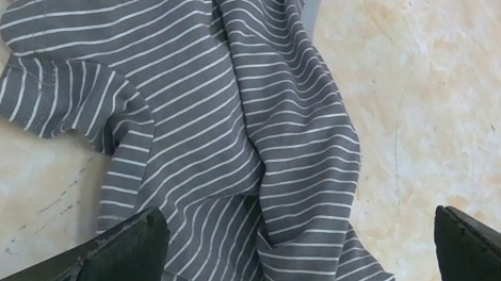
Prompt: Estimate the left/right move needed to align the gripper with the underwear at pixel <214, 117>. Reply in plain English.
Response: The TCP must translate sideways to align with the underwear at pixel <214, 117>, by 4 cm to the left.

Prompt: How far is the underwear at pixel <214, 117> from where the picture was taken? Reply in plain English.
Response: The z-distance from the camera to the underwear at pixel <214, 117> is 22 cm.

